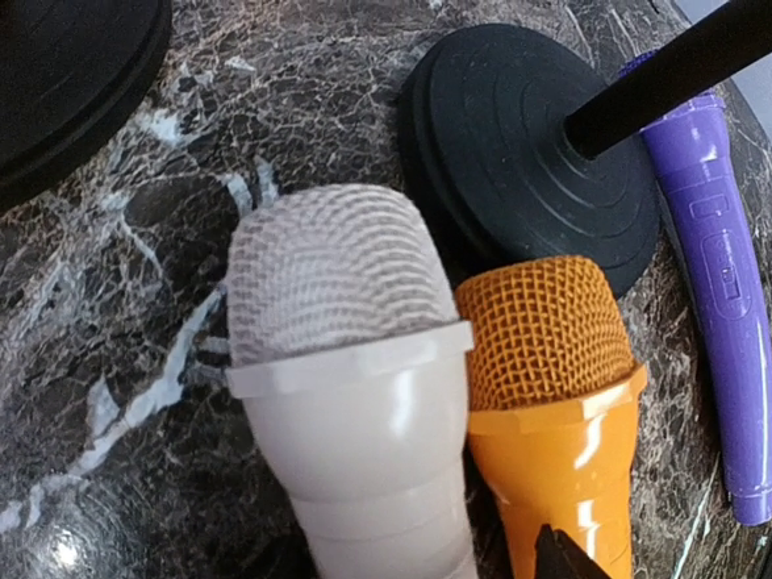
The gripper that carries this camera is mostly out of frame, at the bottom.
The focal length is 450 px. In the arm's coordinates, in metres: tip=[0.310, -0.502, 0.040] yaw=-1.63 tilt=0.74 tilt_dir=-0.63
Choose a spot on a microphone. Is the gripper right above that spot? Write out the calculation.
Microphone: at (351, 341)
Going straight down, the gripper lands at: (420, 556)
Error right in the picture ≈ -0.024 m
Error up in the picture ≈ 0.046 m
Picture right, in the arm's axes = (cos(yaw), sin(yaw)) = (cos(-1.63), sin(-1.63)) = (-0.059, -0.998)
Picture up, in the arm's axes = (-sin(yaw), cos(yaw)) = (0.998, -0.059)
Move = error right × picture right + error up × picture up = -0.024 × (-0.059, -0.998) + 0.046 × (0.998, -0.059) = (0.047, 0.021) m
Goal = tip + move = (0.310, -0.502) + (0.047, 0.021) = (0.357, -0.481) m
Distance to move = √(0.047² + 0.021²) = 0.051 m
Lined up (within 0.02 m)? 0.051 ≥ 0.02, so no
